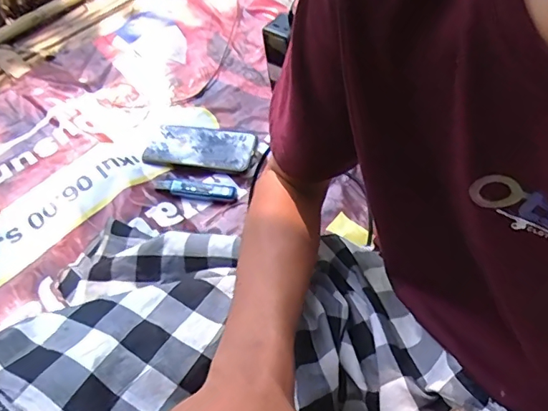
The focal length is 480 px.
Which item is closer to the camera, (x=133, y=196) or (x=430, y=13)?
(x=430, y=13)

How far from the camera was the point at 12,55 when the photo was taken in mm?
902

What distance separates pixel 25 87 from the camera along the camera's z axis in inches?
33.10

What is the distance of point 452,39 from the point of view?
23.7 cm

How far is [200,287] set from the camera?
0.429 m

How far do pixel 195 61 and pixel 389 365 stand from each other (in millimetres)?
655

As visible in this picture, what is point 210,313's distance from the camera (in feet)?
1.372

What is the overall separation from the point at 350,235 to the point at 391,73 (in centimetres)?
38.7

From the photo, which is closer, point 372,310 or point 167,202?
point 372,310

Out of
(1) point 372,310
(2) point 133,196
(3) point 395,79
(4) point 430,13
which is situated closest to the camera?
(4) point 430,13

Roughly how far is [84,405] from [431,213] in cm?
28.2

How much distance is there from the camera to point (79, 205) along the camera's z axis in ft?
2.237

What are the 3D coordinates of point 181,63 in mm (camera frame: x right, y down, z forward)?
(-165, -254, 855)

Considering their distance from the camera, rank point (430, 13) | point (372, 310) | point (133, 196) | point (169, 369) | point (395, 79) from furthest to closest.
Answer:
point (133, 196), point (372, 310), point (169, 369), point (395, 79), point (430, 13)

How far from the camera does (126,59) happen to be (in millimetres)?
876

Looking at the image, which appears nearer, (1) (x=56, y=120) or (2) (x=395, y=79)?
(2) (x=395, y=79)

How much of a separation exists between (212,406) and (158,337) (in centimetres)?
14.2

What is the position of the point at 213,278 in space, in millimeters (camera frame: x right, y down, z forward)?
(-55, 67, 439)

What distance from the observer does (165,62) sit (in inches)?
33.75

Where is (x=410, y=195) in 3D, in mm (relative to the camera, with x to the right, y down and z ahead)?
(92, -7, 322)

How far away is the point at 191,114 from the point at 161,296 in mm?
429

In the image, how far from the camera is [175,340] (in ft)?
1.286

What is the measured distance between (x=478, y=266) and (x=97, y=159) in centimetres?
57.9
